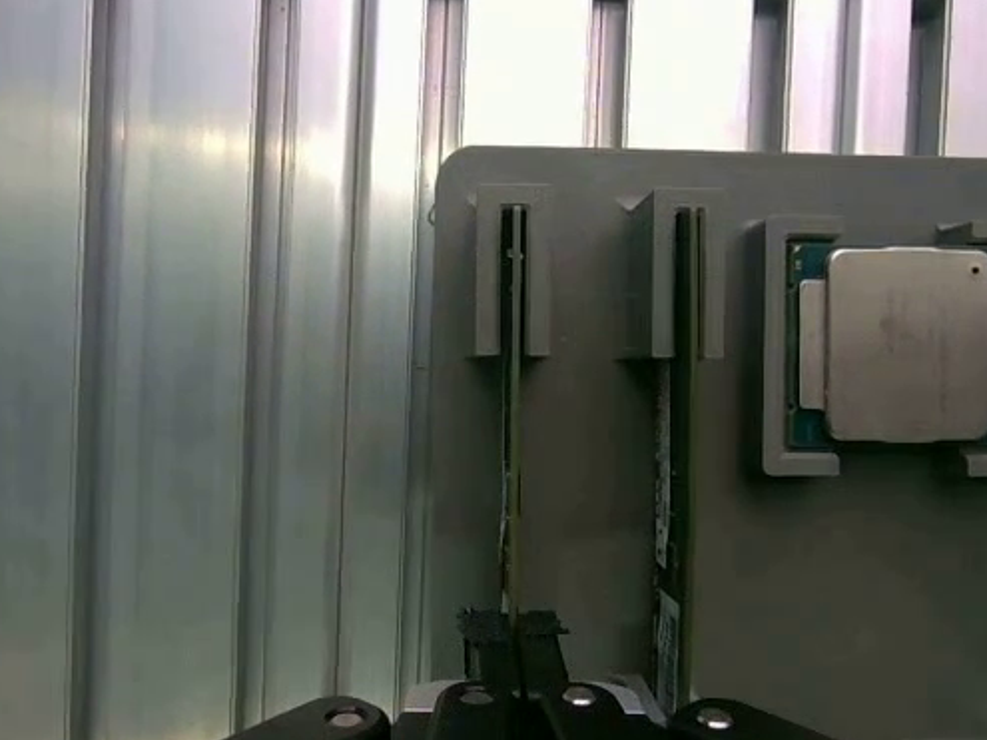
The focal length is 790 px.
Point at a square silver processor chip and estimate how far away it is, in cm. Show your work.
Position in the image: (908, 310)
Edge pixels: (910, 248), (910, 441)
Size in the image = 441 − 248 = 193 px
Actual size ≈ 4.3 cm
Distance = focal length × actual size ÷ size in the image = 790 × 4.3 ÷ 193 = 17.6 cm
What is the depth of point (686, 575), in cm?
16.0
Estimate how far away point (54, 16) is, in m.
0.185
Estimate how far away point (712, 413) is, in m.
0.183
